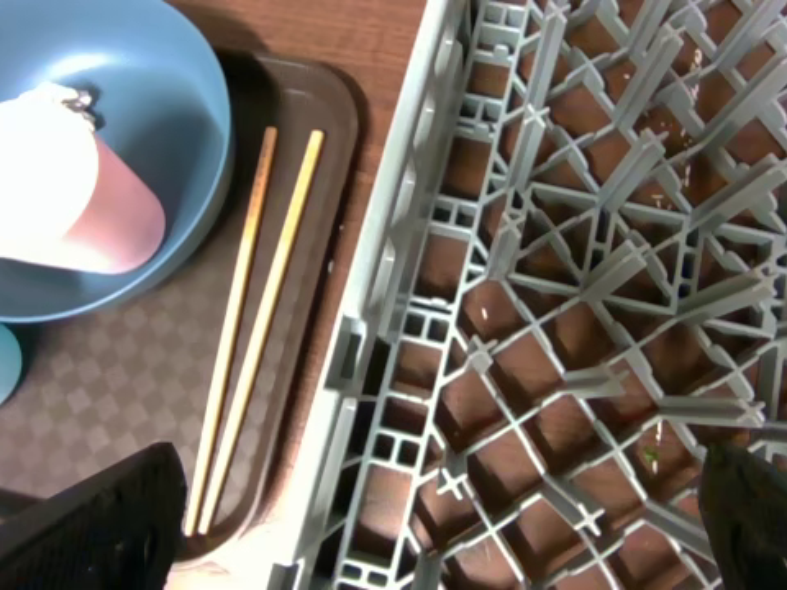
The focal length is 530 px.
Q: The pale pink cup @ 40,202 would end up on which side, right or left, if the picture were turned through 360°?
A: Left
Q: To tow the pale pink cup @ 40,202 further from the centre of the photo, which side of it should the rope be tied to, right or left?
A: Left
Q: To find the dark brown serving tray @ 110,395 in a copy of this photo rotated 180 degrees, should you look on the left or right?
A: Right
